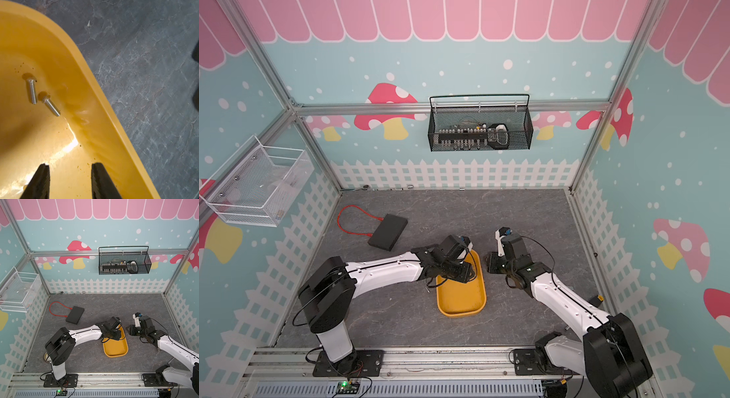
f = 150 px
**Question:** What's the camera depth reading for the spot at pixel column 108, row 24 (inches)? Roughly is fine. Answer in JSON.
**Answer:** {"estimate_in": 7}

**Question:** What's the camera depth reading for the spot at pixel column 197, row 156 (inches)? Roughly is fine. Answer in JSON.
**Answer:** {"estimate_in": 12}

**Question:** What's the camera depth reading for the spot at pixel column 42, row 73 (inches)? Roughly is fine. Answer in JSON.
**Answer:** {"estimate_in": 5}

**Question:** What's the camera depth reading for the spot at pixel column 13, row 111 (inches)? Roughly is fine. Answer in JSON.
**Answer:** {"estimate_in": 5}

